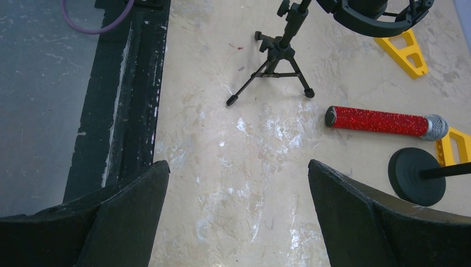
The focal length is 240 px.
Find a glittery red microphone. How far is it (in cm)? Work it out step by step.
Location: (427, 127)
Opposite edges: (324, 118), (447, 129)
Span in pixels = sqrt((447 - 324)^2 + (129 - 118)^2) = 123 px
Physical span: about 22.5 cm
Depth = focal length * physical span / span in pixels = 240 * 22.5 / 123 = 43.9 cm
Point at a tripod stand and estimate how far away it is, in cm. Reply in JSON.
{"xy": [277, 44], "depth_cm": 36.2}
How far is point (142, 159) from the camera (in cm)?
37.2
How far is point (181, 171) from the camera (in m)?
0.379
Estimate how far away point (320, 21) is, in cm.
52.1
